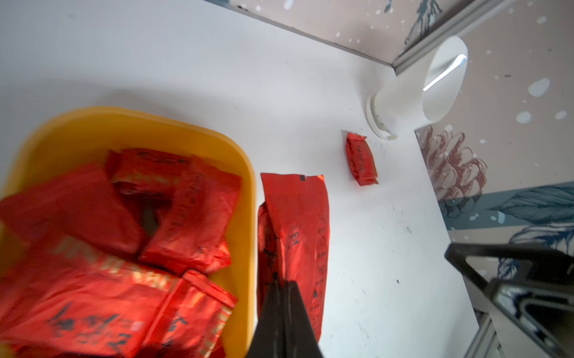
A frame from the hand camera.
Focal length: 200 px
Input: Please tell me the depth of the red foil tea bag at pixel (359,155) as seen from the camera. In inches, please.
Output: I'd say 15.2 in.
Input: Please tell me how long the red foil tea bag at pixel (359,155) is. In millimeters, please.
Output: I'd say 101 mm.
